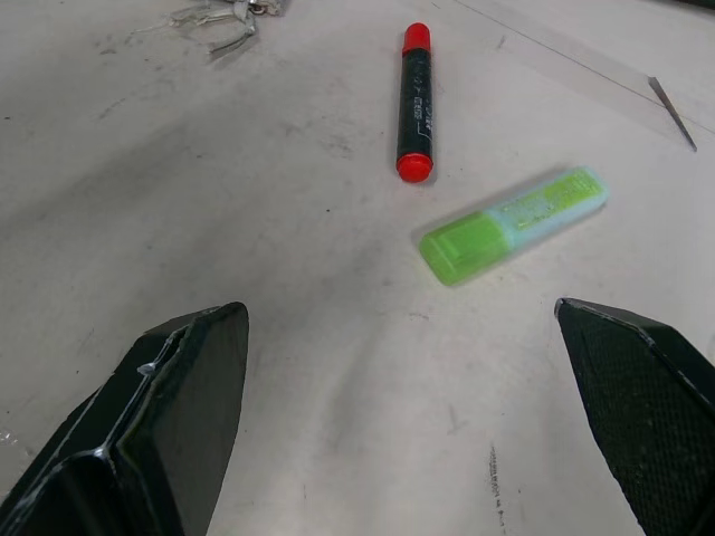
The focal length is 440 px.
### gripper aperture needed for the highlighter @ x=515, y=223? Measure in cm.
About 3 cm.

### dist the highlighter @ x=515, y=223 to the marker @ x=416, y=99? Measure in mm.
I'd say 86 mm.

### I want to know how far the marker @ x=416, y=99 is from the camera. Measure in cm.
24 cm, roughly.

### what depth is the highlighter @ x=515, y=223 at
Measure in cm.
21 cm or so.

